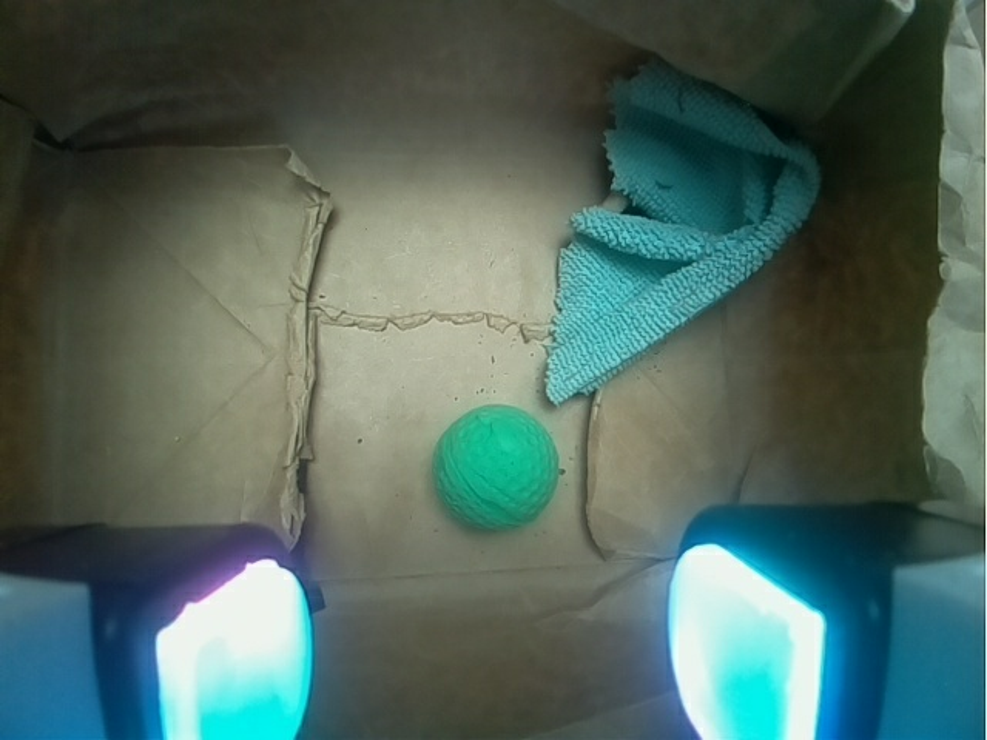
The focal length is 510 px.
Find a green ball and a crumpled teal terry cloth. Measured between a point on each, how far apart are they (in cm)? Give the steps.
Green ball: pixel (494, 467), depth ≈ 15.6 cm
Crumpled teal terry cloth: pixel (679, 232), depth ≈ 16.3 cm
Gap across the image ≈ 9.7 cm
Depth gap = 16.3 - 15.6 = 0.7 cm
Straight-line distance = √(gap across the image² + depth gap²) = √(9.7² + 0.7²) = 9.7 cm
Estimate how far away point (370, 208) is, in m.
0.191
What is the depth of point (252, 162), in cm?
18.4
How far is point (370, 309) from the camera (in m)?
0.190
